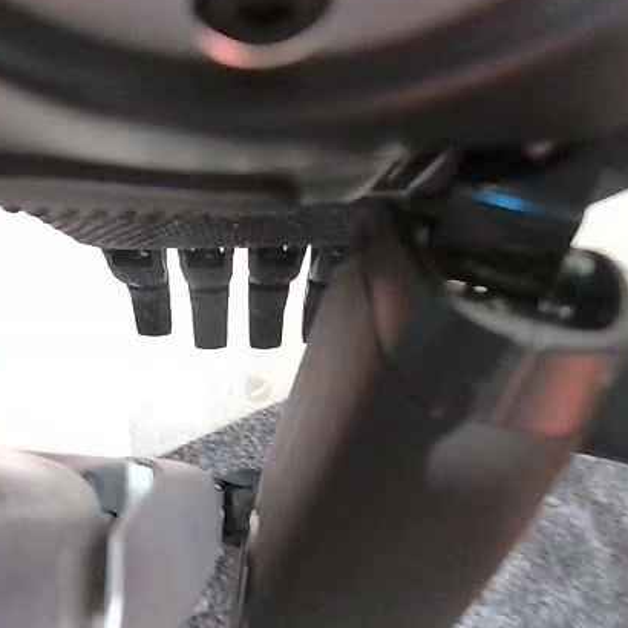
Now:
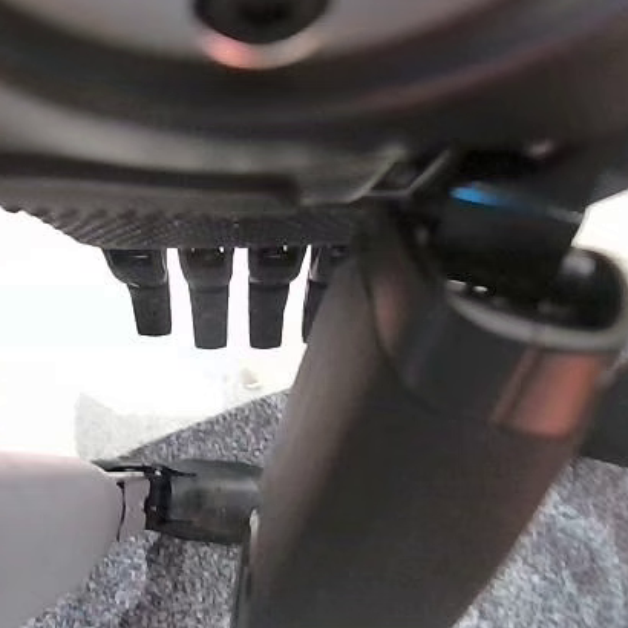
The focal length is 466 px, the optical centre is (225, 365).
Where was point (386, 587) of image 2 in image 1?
on the gripper
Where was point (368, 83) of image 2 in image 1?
on the gripper
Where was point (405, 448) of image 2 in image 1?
on the gripper
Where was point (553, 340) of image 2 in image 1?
on the gripper
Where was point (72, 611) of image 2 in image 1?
hidden
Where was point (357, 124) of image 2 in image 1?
on the gripper
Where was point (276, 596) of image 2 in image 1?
on the gripper
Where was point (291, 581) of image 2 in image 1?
on the gripper
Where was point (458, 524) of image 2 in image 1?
on the gripper
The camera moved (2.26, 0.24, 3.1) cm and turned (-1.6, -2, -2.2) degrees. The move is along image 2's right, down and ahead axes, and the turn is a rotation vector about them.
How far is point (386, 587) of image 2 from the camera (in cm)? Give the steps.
Same point in image 1: it moves with the camera, so can't triangulate
Depth by eye ≈ 5.7 cm
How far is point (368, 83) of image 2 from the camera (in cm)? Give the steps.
Same point in image 1: it moves with the camera, so can't triangulate
Depth by eye ≈ 4.8 cm
